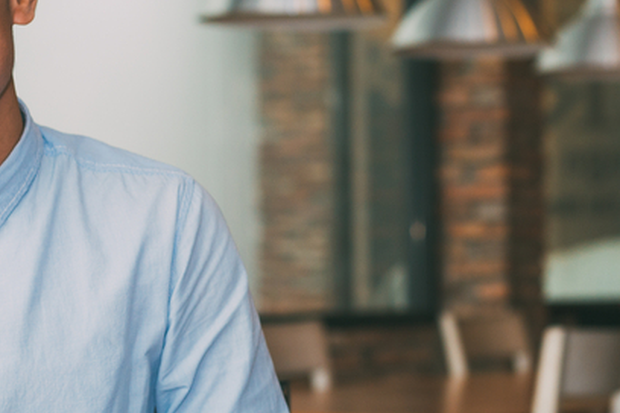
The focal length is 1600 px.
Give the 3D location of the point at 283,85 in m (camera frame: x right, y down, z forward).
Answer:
(-0.09, -0.41, 5.40)

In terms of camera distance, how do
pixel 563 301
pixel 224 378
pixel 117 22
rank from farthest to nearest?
pixel 563 301, pixel 117 22, pixel 224 378

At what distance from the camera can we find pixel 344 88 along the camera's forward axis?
5.65 metres

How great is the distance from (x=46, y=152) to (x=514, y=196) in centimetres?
460

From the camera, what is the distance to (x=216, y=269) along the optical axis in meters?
1.45

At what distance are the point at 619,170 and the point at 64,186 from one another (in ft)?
20.2

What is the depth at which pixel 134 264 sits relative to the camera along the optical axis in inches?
55.5

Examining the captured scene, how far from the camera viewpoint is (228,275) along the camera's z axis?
4.78 feet

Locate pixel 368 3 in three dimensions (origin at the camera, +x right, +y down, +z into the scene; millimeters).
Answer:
(136, -474, 3753)

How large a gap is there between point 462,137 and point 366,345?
0.90 meters

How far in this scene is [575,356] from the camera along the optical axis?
325 centimetres

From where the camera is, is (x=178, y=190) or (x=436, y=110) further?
(x=436, y=110)

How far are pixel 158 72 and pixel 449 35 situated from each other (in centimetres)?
120

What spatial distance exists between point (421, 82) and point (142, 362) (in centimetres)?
464

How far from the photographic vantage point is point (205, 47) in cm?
512

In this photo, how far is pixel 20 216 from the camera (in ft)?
4.59

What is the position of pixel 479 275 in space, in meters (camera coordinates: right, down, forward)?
(0.62, 0.26, 5.92)

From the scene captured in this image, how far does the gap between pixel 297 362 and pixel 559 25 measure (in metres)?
3.17

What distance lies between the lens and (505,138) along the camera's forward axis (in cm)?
588

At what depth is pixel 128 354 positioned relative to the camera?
1394 millimetres

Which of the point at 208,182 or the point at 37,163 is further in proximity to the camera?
the point at 208,182

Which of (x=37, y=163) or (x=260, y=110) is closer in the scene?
(x=37, y=163)

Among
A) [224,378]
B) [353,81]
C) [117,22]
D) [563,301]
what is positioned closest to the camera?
[224,378]
